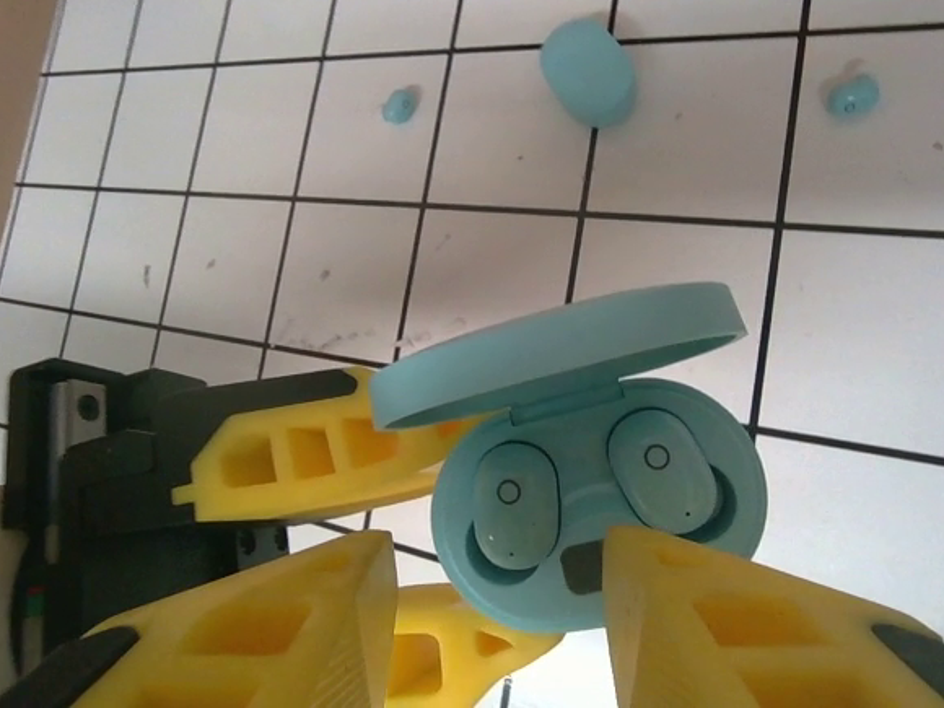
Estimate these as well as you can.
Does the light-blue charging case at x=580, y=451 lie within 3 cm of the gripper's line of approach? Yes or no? yes
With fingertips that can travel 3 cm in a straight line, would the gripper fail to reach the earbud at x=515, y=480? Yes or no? no
